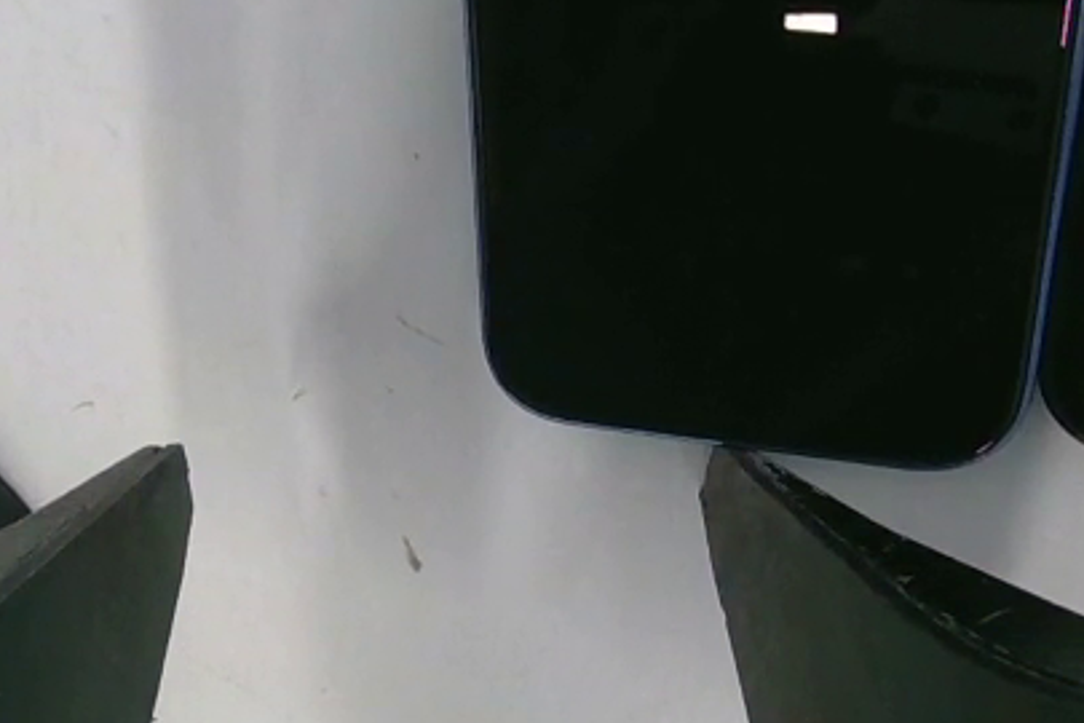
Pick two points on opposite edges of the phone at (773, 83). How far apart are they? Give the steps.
Real size ~ 6.9 cm
Endpoints: (475, 83), (1066, 83)
Apparent size = 1066 - 475 = 591 px
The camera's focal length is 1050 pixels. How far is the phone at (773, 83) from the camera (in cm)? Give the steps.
Distance from the camera = focal length * real size / apparent size = 1050 * 6.9 / 591 = 12.3 cm
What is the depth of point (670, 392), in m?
0.143
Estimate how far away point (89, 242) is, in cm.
18.3
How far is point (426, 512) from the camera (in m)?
0.174
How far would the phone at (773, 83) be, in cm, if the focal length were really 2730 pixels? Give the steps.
Distance from the camera = focal length * real size / apparent size = 2730 * 6.9 / 591 = 31.9 cm
